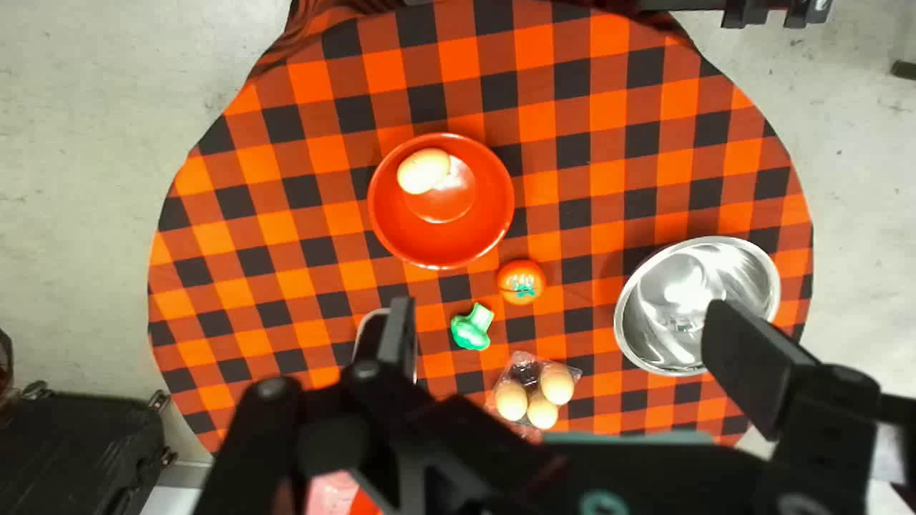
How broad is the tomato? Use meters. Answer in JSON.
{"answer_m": 0.060}
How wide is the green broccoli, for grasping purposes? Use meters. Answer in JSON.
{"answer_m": 0.051}
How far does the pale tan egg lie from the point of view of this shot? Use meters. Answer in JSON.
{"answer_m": 0.580}
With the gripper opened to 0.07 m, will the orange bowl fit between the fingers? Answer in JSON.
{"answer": false}
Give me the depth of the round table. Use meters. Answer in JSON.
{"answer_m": 0.647}
